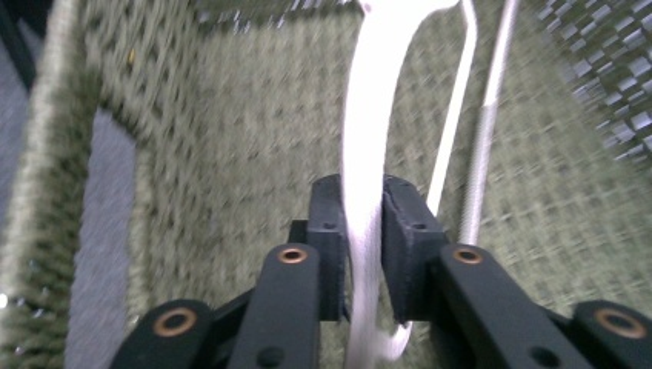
<question>Has the basket floor at (232, 154) got more than 30 centimeters of space between it and the camera? (yes/no)</question>
<answer>no</answer>
<question>Has pixel (611, 194) got more than 8 centimeters of space between it and the camera? (yes/no)</question>
<answer>yes</answer>
<question>Has pixel (334, 262) got more than 3 centimeters of space between it and the camera? (yes/no)</question>
<answer>yes</answer>
<question>Has pixel (514, 151) got more than 10 centimeters of space between it and the camera? (yes/no)</question>
<answer>yes</answer>
